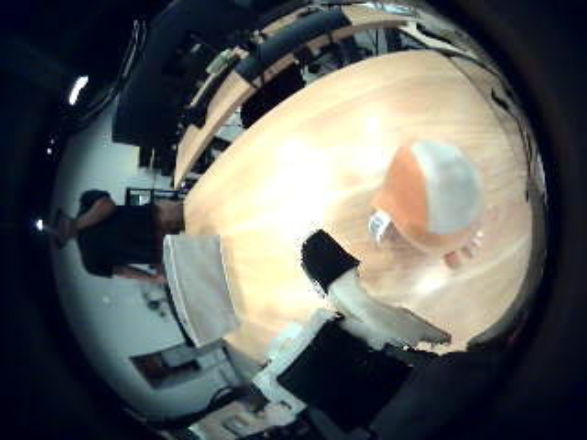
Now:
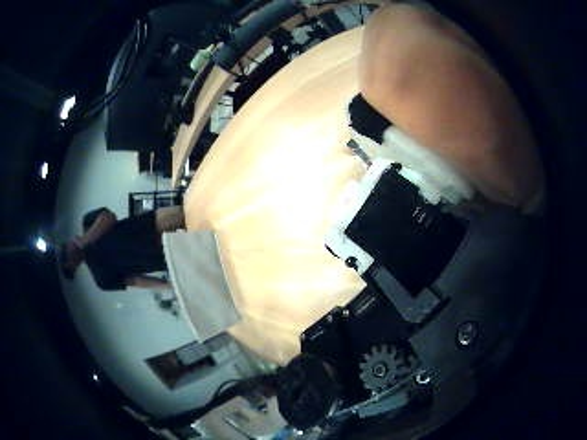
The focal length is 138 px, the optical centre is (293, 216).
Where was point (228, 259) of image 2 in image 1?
[230, 266]
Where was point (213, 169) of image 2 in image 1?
[221, 176]
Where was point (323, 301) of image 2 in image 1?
[326, 309]
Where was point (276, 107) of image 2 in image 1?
[292, 127]
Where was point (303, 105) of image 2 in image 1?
[319, 130]
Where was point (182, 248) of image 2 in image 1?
[186, 251]
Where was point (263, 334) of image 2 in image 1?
[260, 340]
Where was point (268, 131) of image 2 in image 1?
[283, 149]
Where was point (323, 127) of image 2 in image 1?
[337, 154]
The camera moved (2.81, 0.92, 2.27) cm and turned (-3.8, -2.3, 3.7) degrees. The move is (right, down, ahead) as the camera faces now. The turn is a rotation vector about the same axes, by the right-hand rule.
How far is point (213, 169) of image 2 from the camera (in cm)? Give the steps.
Match in image 1: (221, 176)
Lens distortion: too large to triangulate
Estimated depth: about 39.4 cm
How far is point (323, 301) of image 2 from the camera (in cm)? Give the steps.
Match in image 1: (326, 309)
Lens distortion: too large to triangulate
Estimated depth: about 19.9 cm
